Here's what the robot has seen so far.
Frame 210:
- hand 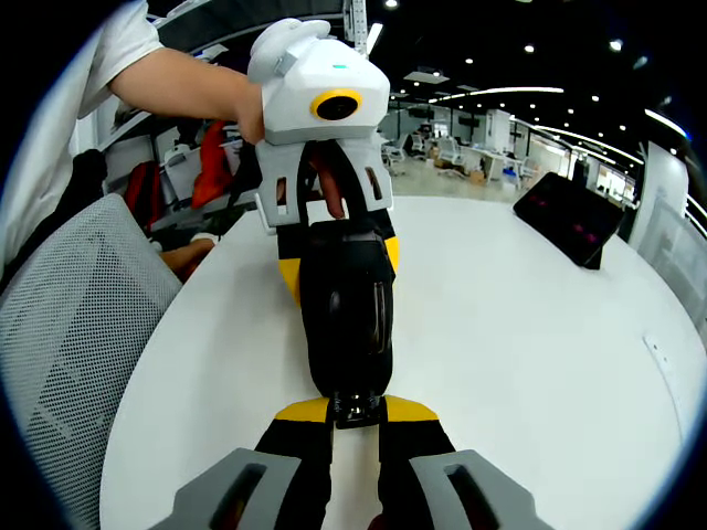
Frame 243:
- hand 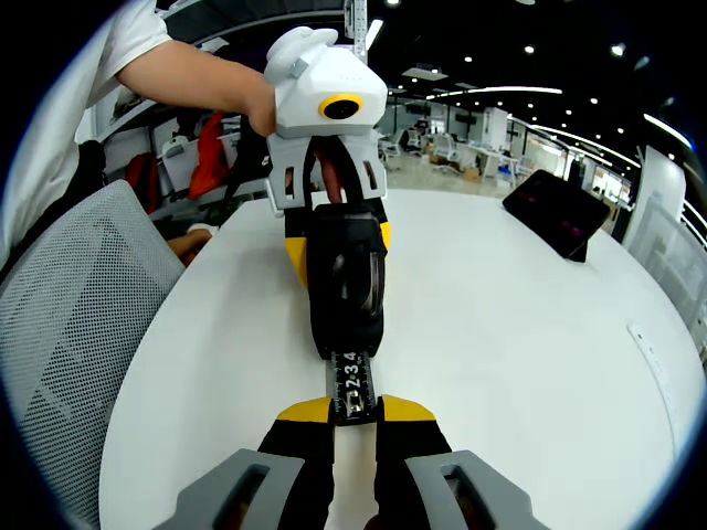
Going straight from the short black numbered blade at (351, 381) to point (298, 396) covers 0.038 m.
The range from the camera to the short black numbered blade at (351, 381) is 0.128 m.
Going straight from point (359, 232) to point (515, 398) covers 0.157 m.
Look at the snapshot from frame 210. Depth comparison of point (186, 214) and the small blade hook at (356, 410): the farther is point (186, 214).
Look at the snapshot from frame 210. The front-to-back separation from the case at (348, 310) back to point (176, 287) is 0.129 m.
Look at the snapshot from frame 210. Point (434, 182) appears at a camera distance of 3.362 m.
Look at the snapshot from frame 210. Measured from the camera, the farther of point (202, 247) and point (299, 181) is point (202, 247).
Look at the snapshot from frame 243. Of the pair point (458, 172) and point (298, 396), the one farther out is point (458, 172).
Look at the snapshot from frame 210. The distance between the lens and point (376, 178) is 0.168 m.
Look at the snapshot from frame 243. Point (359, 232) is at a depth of 0.135 m.
